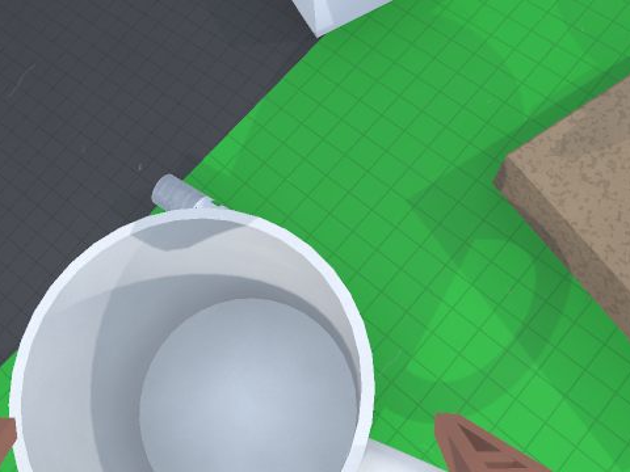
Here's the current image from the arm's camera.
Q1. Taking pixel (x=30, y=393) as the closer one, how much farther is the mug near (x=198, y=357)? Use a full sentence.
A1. With pixel (x=30, y=393) set to zero depth, the mug near (x=198, y=357) sits at 8.5 cm.

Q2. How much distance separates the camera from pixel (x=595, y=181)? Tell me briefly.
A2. The depth at pixel (x=595, y=181) is 22.4 cm.

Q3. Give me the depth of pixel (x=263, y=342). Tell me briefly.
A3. Measured from the camera, pixel (x=263, y=342) is 23.4 cm away.

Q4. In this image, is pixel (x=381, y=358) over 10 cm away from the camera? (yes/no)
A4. yes

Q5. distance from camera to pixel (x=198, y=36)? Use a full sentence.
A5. From the viewpoint of this photo, pixel (x=198, y=36) is 28.9 cm away.

